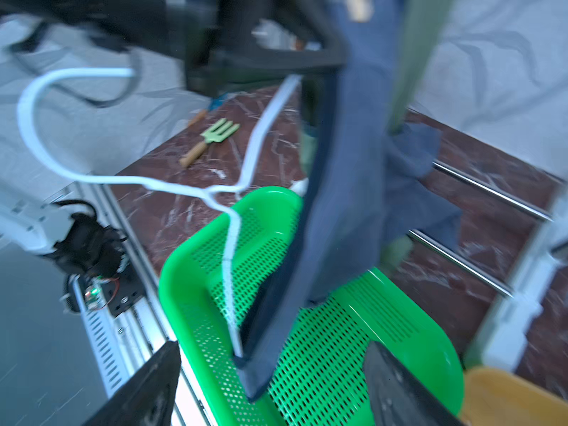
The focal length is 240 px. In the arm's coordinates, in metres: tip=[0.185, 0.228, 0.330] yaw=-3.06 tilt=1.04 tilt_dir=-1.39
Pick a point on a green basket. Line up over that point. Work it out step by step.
Green basket: at (317, 388)
Spot straight below the gripper: (305, 371)
Offset right in the picture: about 0.017 m
Offset up in the picture: about -0.019 m
Picture right, in the arm's axes = (cos(yaw), sin(yaw)) = (cos(-3.06), sin(-3.06)) = (-0.997, -0.082)
Picture up, in the arm's axes = (-sin(yaw), cos(yaw)) = (0.082, -0.997)
Move = offset right * picture right + offset up * picture up = 0.017 * (-0.997, -0.082) + (-0.019) * (0.082, -0.997) = (-0.019, 0.018) m
New position = tip + move = (0.185, 0.228) + (-0.019, 0.018) = (0.166, 0.246) m
Distance to move = sqrt((-0.019)^2 + 0.018^2) = 0.026 m
Lined up to begin with (within 0.02 m)? 0.026 >= 0.02, so no
